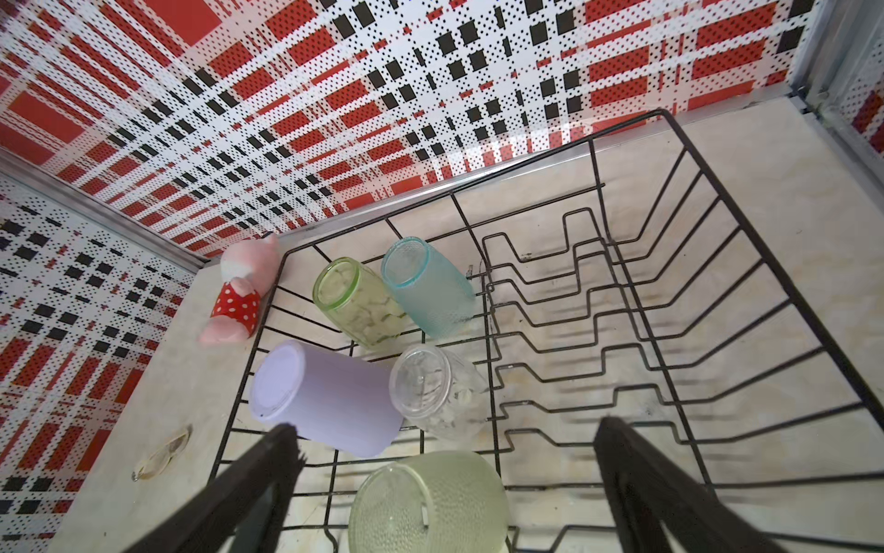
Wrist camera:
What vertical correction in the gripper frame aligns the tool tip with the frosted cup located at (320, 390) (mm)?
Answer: The gripper's vertical error to the frosted cup located at (320, 390), expressed in its own frame, is 107 millimeters down.
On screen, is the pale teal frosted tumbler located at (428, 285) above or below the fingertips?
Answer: In the photo, the pale teal frosted tumbler located at (428, 285) is above the fingertips.
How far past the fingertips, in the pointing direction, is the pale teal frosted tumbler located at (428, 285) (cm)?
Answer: 19.3 centimeters forward.
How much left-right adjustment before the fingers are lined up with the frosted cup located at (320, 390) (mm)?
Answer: Around 101 millimeters left.
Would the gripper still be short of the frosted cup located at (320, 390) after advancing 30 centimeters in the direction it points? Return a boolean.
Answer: False
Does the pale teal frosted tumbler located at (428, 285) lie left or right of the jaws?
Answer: For the pale teal frosted tumbler located at (428, 285), it's left.
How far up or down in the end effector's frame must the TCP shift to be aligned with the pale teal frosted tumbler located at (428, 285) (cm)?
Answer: The up/down move of the end effector in its own frame that lines it up with the pale teal frosted tumbler located at (428, 285) is 5.5 centimeters down.
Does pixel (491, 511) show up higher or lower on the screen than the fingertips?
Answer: In the image, pixel (491, 511) appears lower than the fingertips.
